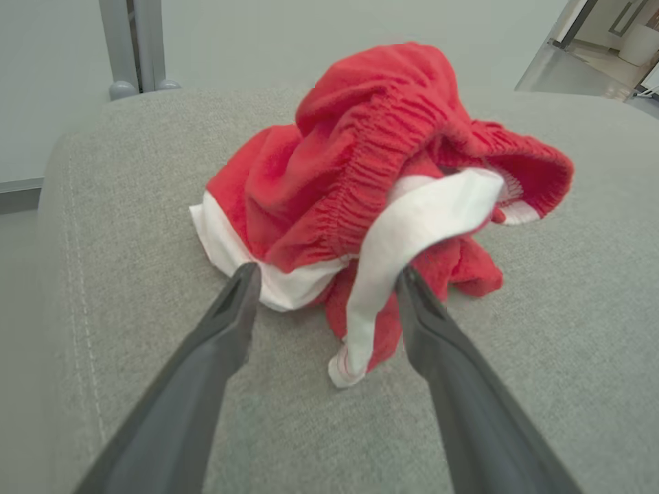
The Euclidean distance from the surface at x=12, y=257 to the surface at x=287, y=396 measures 61.1 centimetres.
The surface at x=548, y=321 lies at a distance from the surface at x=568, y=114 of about 46.2 centimetres.
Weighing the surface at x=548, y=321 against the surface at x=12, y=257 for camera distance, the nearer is the surface at x=548, y=321.
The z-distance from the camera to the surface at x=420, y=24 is 69.8 centimetres.
